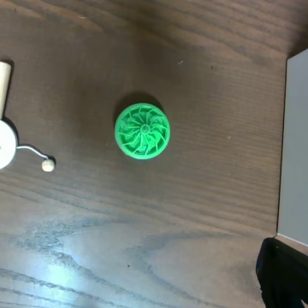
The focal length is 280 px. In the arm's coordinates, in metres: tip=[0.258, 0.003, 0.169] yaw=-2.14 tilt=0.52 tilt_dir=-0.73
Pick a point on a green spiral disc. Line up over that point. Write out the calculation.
Green spiral disc: pixel (143, 131)
Going straight down, the gripper lands at: (102, 199)
Error right in the image ≈ 0.035 m
Error up in the image ≈ 0.065 m
Image right, in the arm's axes = (cos(yaw), sin(yaw)) = (cos(-2.14), sin(-2.14)) = (-0.539, -0.842)
Image up, in the arm's axes = (-sin(yaw), cos(yaw)) = (0.842, -0.539)
Move = error right · image right + error up · image up = 0.035 · (-0.539, -0.842) + 0.065 · (0.842, -0.539) = (0.036, -0.065) m
New position = tip + move = (0.258, 0.003) + (0.036, -0.065) = (0.294, -0.062) m
Length of the move = √(0.036² + (-0.065)²) = 0.074 m
Lined up already (within 0.02 m)? 0.074 ≥ 0.02, so no
